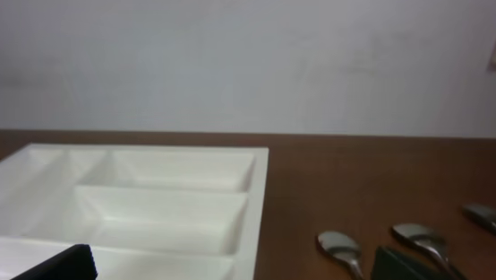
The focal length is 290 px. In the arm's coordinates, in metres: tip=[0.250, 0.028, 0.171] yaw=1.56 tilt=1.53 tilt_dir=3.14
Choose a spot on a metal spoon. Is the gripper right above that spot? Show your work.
Metal spoon: at (338, 247)
Spot straight below the gripper: below the image
Gap right in the image ≈ 0.112 m
Gap up in the image ≈ 0.178 m
Image right, in the arm's axes = (cos(yaw), sin(yaw)) = (cos(1.56), sin(1.56)) = (0.011, 1.000)
Image up, in the arm's axes = (-sin(yaw), cos(yaw)) = (-1.000, 0.011)
Move = gap right × image right + gap up × image up = 0.112 × (0.011, 1.000) + 0.178 × (-1.000, 0.011) = (-0.177, 0.114) m
Goal = tip + move = (0.250, 0.028) + (-0.177, 0.114) = (0.073, 0.142) m
Length of the move = √((-0.177)² + 0.114²) = 0.211 m
Lined up (within 0.02 m)? 0.211 ≥ 0.02, so no
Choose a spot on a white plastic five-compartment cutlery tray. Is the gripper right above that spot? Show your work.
White plastic five-compartment cutlery tray: at (159, 204)
Spot straight below the gripper: below the image
Gap right in the image ≈ -0.104 m
Gap up in the image ≈ 0.240 m
Image right, in the arm's axes = (cos(yaw), sin(yaw)) = (cos(1.56), sin(1.56)) = (0.011, 1.000)
Image up, in the arm's axes = (-sin(yaw), cos(yaw)) = (-1.000, 0.011)
Move = gap right × image right + gap up × image up = -0.104 × (0.011, 1.000) + 0.240 × (-1.000, 0.011) = (-0.241, -0.101) m
Goal = tip + move = (0.250, 0.028) + (-0.241, -0.101) = (0.009, -0.073) m
Length of the move = √((-0.241)² + (-0.101)²) = 0.261 m
Lined up (within 0.02 m)? 0.261 ≥ 0.02, so no
